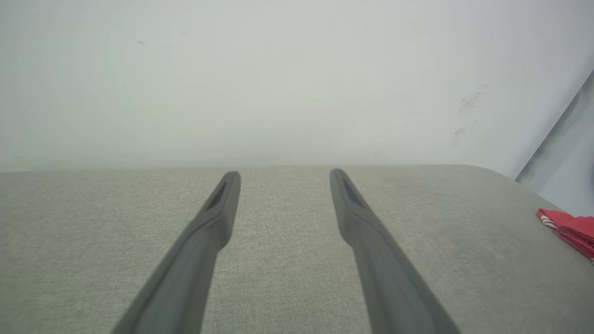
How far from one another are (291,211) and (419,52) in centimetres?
50.7

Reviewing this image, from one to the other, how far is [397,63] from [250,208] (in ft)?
1.60

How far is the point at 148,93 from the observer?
435mm

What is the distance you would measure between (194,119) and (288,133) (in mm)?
211

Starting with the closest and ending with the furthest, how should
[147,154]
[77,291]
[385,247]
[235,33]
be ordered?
[385,247] < [77,291] < [235,33] < [147,154]

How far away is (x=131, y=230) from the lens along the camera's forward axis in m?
0.23

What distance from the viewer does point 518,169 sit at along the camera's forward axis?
920 millimetres

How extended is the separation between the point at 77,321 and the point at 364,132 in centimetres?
60.6

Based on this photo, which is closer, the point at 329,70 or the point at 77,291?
the point at 77,291

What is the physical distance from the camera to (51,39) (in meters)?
0.36

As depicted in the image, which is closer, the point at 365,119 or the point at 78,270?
the point at 78,270

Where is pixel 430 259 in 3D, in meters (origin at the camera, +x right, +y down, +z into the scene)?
(0.152, 0.115, 0.252)

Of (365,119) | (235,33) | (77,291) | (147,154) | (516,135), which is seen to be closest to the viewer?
(77,291)

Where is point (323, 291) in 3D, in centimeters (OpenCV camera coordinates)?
(2.5, 12.1, 20.4)

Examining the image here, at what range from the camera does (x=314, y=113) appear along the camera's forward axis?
54.8cm

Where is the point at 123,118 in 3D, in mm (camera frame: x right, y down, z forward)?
(-343, -78, 445)

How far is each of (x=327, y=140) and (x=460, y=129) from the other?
1.480ft

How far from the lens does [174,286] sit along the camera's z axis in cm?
5.7

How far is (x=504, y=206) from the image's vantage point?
14.95 inches

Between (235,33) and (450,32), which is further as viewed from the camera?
(450,32)

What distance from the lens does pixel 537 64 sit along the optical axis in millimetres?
663

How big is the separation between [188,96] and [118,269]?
1.142 feet

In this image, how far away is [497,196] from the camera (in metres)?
0.41
